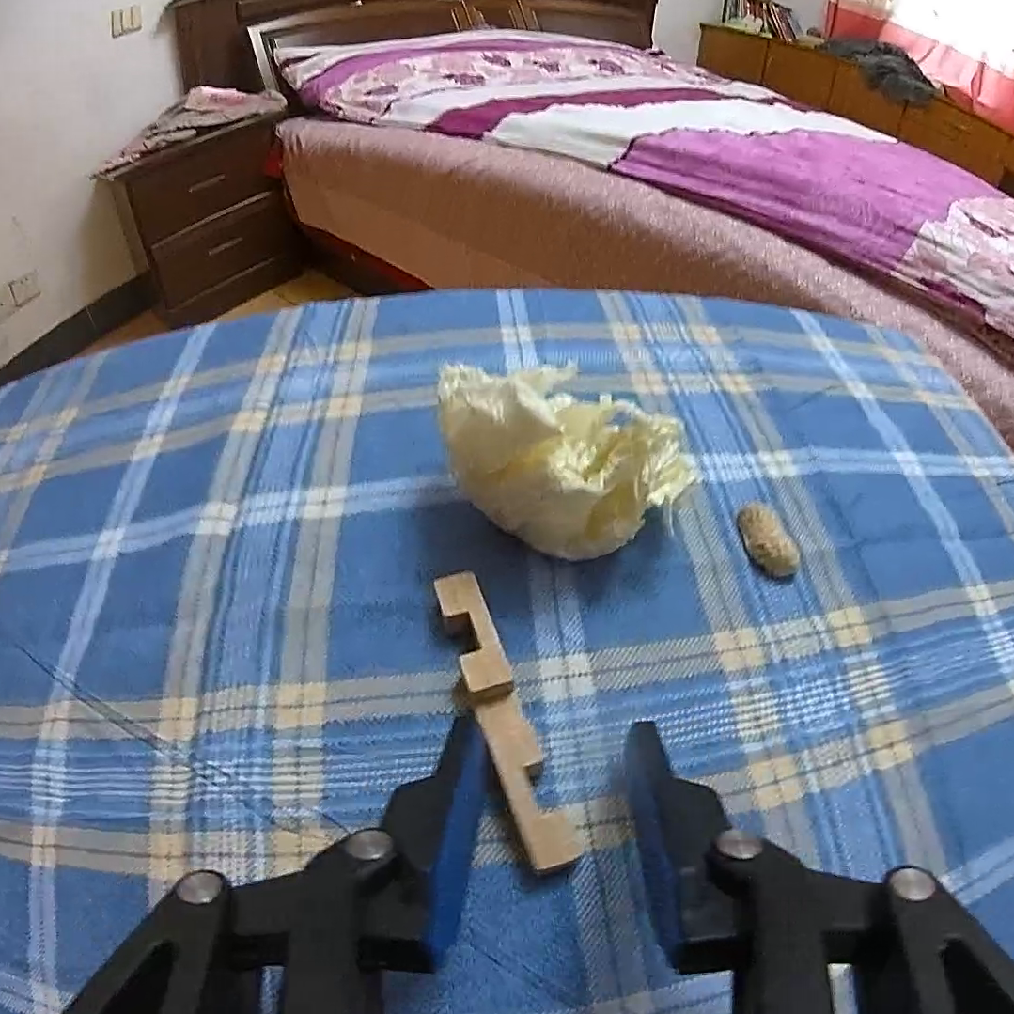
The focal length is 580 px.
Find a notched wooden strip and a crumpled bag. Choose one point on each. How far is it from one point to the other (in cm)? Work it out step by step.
Notched wooden strip: at (499, 719), depth ~ 13.0 cm
Crumpled bag: at (568, 465), depth ~ 13.4 cm
Gap in the image plane ~ 6.1 cm
Depth gap = 13.4 - 13.0 = 0.4 cm
Straight-line distance = sqrt(gap in the image plane**2 + depth gap**2) = sqrt(6.1**2 + 0.4**2) = 6.1 cm
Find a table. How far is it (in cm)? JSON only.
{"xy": [98, 625], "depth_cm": 13.9}
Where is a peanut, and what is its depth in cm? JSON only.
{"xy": [767, 542], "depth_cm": 16.6}
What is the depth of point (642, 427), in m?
0.14
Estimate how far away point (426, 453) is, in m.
0.18
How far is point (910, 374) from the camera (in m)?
0.25
